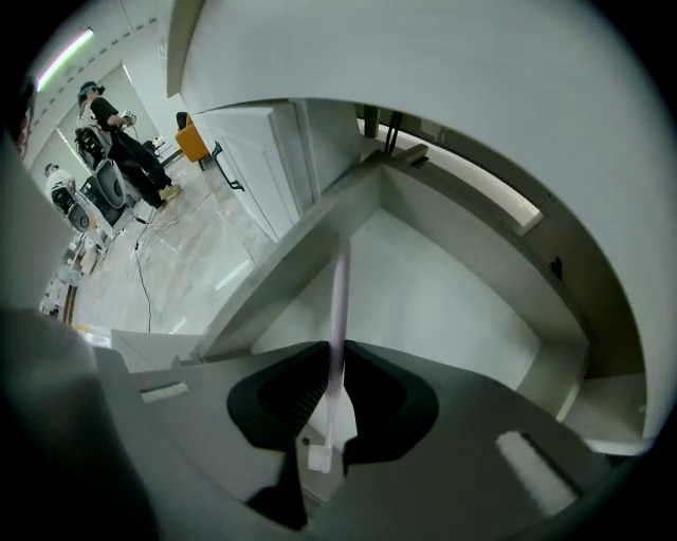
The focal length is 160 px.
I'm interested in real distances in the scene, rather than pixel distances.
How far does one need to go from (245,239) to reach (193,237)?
0.49 m

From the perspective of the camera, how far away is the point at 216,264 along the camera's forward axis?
766 millimetres

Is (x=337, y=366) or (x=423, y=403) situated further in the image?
(x=337, y=366)

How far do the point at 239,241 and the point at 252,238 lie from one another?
0.08 meters

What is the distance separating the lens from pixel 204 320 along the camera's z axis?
66.1 centimetres

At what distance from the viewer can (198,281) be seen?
73.5 cm

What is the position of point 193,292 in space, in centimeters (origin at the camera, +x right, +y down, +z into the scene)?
(-83.6, 14.7, 71.1)

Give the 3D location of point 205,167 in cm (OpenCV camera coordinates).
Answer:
(-159.1, -117.0, 137.1)

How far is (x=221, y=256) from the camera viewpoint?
784 mm

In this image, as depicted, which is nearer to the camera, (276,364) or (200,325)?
(276,364)

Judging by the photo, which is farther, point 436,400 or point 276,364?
point 276,364

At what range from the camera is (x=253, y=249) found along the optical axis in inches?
30.77

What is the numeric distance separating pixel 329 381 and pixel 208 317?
897 millimetres

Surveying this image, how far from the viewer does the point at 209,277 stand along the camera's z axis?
74.1cm

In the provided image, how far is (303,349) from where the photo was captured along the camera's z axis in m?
0.09

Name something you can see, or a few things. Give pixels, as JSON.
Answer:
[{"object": "white drawer", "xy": [434, 284]}]

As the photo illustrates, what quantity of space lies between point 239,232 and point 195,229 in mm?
453

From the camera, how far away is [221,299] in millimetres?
698
